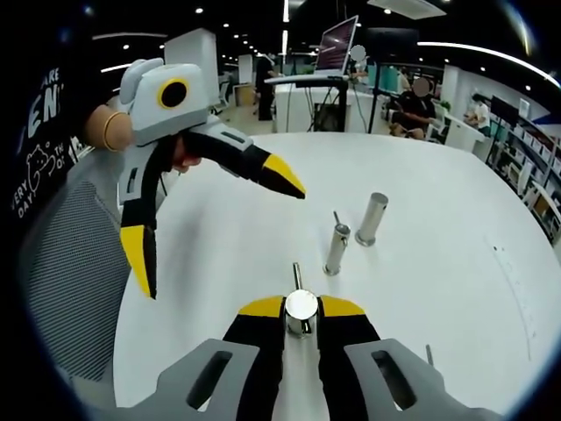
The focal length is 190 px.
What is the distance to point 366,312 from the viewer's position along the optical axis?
0.488 ft

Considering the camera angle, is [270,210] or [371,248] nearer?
[371,248]

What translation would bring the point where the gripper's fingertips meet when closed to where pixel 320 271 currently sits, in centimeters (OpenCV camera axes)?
(2.5, -0.1, 6.1)

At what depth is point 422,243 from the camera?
0.20 m

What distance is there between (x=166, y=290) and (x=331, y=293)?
0.18 m

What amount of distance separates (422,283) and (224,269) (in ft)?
0.74

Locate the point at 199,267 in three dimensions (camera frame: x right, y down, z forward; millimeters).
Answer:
(-107, 62, 188)

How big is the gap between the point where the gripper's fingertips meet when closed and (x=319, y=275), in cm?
6.2

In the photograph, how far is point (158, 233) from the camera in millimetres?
223

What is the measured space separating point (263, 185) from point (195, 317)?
14.9 centimetres

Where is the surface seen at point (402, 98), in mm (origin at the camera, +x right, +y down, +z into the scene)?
(1289, -1343, 1567)

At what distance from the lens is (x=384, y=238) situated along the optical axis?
8.49 inches

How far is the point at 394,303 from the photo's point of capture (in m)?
0.15

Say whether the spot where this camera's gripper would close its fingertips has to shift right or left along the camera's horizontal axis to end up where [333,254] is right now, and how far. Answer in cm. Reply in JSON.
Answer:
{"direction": "right", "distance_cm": 3.3}

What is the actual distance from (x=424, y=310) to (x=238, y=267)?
20.9cm

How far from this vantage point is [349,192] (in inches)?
11.28

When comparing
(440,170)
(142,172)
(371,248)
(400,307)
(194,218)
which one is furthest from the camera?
(440,170)

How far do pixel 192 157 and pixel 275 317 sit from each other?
0.591 ft

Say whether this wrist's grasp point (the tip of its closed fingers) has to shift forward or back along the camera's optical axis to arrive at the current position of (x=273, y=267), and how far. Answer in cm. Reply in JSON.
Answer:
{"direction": "forward", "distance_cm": 6.5}

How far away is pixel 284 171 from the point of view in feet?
0.53

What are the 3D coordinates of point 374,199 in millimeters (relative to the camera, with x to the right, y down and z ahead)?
(83, -14, 174)

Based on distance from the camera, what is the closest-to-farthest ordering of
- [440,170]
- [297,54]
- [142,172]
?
[142,172] < [440,170] < [297,54]

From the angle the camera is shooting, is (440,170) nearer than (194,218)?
No

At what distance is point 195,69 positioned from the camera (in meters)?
0.10

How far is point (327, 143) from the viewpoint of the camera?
1.444 feet

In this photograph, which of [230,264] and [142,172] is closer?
[142,172]

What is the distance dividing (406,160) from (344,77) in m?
0.31
